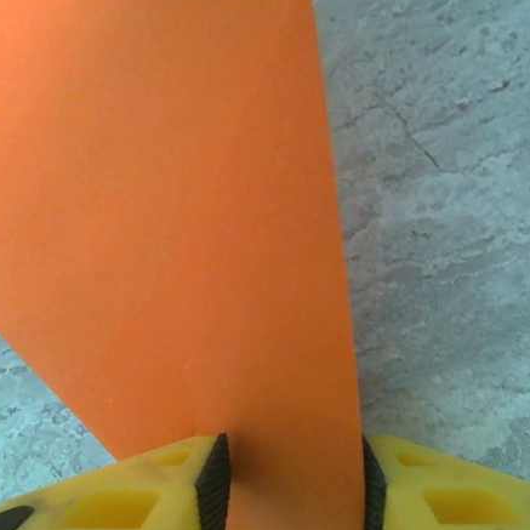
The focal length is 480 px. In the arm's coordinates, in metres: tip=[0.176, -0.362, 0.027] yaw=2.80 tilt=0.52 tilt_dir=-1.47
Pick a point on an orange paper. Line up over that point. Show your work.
Orange paper: at (113, 175)
Going straight down, the gripper lands at: (291, 461)
Error right in the picture ≈ -0.036 m
Error up in the picture ≈ 0.057 m
Picture right, in the arm's axes = (cos(yaw), sin(yaw)) = (cos(2.80), sin(2.80)) = (-0.942, 0.335)
Picture up, in the arm's axes = (-sin(yaw), cos(yaw)) = (-0.335, -0.942)
Move = error right × picture right + error up × picture up = -0.036 × (-0.942, 0.335) + 0.057 × (-0.335, -0.942) = (0.015, -0.066) m
New position = tip + move = (0.176, -0.362) + (0.015, -0.066) = (0.191, -0.428) m
Length of the move = √(0.015² + (-0.066)²) = 0.068 m
Lined up before the move (within 0.02 m)? 0.068 ≥ 0.02, so no
